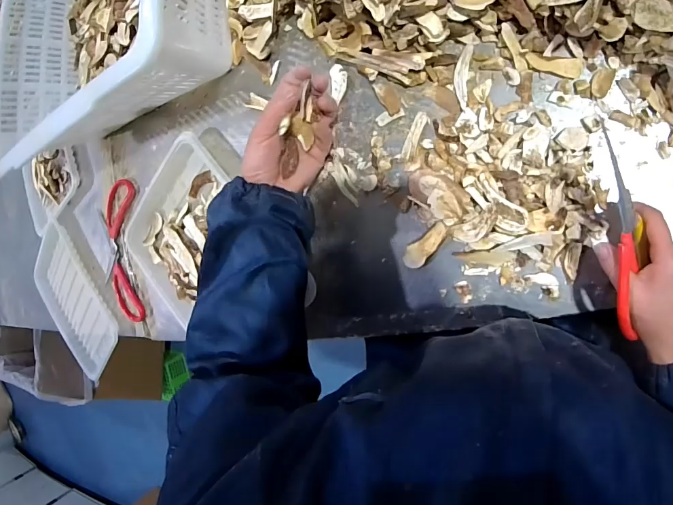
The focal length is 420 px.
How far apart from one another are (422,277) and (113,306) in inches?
20.25

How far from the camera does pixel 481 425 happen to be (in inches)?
8.24

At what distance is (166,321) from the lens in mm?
573

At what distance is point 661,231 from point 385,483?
278mm

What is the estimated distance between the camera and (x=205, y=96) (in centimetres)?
49.5

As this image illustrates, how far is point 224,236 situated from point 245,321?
0.255 feet

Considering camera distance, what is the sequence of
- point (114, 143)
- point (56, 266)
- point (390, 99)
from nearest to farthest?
point (390, 99) < point (114, 143) < point (56, 266)

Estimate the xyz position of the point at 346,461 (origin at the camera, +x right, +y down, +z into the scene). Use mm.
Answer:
(3, 119, 217)

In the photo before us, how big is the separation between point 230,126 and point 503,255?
1.143 feet

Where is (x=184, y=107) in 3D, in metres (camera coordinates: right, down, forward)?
(-0.209, -0.189, 0.514)

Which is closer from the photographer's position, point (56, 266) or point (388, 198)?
point (388, 198)

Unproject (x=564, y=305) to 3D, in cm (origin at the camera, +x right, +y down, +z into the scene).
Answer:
(22.2, 5.5, 36.7)

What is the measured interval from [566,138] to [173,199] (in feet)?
1.574

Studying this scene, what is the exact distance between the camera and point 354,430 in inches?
9.32

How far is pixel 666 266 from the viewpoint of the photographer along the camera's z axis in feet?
0.835

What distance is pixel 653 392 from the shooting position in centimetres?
27.4

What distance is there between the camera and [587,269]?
35.8 cm

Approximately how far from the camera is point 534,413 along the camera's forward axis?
0.682ft

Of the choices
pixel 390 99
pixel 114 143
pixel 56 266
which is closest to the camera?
pixel 390 99

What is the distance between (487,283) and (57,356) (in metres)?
1.335

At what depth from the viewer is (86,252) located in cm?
64.6
